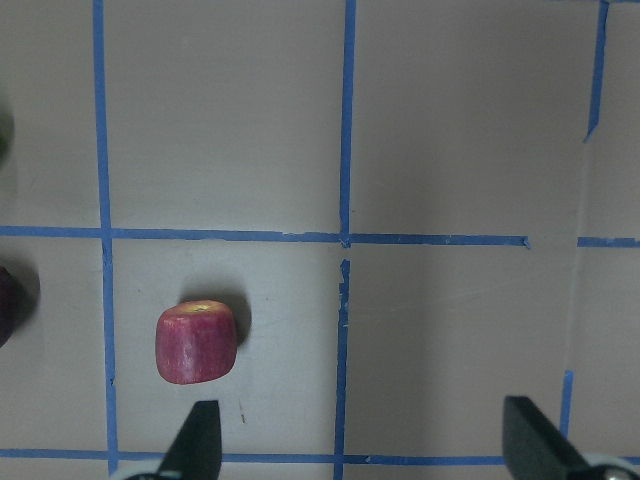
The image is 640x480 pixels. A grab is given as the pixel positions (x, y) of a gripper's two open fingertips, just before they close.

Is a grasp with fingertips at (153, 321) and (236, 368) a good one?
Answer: Yes

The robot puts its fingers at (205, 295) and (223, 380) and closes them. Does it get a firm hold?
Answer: Yes

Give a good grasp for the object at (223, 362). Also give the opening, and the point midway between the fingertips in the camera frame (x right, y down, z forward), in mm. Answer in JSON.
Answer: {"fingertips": [[148, 342], [244, 336]], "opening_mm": 90, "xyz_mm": [-119, 92, 438]}

